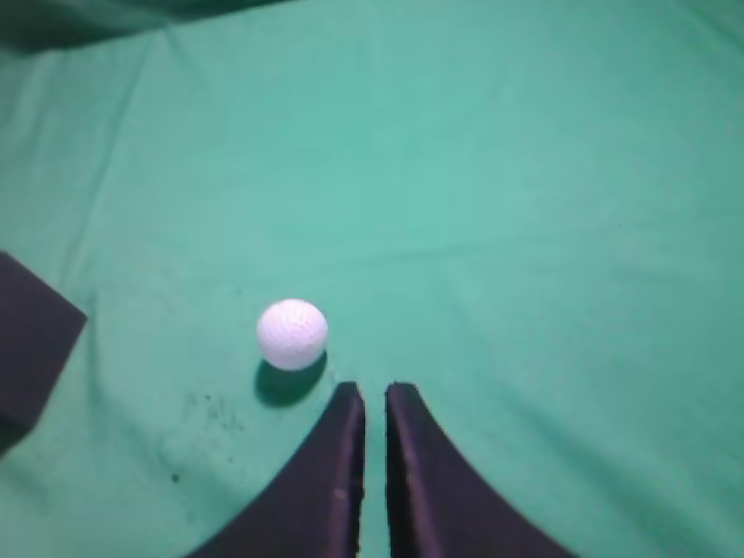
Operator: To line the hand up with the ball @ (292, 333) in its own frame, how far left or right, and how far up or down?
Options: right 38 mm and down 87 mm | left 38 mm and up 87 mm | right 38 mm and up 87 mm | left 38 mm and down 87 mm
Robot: left 38 mm and down 87 mm
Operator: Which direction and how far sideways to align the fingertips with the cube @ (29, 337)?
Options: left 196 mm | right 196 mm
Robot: left 196 mm
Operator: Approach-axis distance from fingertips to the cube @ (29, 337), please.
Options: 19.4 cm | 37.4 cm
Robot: 19.4 cm
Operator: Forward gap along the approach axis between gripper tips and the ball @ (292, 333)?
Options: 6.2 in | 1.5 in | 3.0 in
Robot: 6.2 in
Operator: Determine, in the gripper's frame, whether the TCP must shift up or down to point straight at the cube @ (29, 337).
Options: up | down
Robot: down
